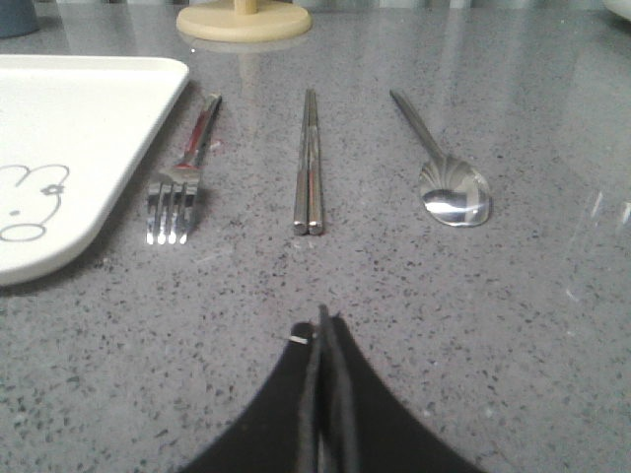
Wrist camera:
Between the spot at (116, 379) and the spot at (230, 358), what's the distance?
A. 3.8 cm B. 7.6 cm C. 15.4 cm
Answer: A
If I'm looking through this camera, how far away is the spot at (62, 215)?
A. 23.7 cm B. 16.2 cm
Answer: A
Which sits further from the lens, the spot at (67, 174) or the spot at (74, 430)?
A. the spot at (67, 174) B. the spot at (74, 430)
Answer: A
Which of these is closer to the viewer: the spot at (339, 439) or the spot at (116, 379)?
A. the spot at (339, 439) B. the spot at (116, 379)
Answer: A
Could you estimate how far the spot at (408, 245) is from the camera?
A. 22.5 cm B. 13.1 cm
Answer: A
